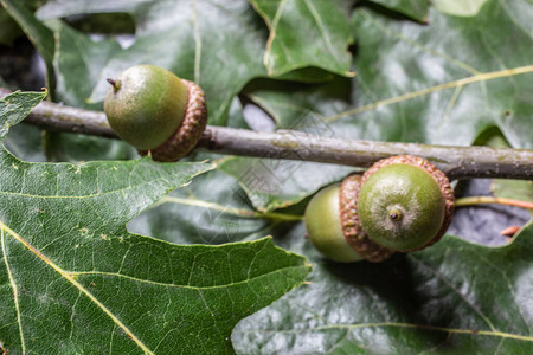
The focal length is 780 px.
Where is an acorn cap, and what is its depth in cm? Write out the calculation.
Position in the image: (393, 184)
Endpoints: (364, 174), (450, 219)
Apparent size = sqrt((450 - 364)**2 + (219 - 174)**2) = 97 px
True size ~ 1.6 cm
Distance from the camera = focal length * true size / apparent size = 780 * 1.6 / 97 = 12.9 cm
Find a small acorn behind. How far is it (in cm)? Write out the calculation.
Position in the image: (156, 111)
Endpoints: (108, 81), (199, 137)
Apparent size = sqrt((199 - 108)**2 + (137 - 81)**2) = 107 px
True size ~ 1.7 cm
Distance from the camera = focal length * true size / apparent size = 780 * 1.7 / 107 = 12.4 cm
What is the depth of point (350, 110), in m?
0.153
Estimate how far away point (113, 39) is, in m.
0.162
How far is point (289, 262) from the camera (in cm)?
12.1
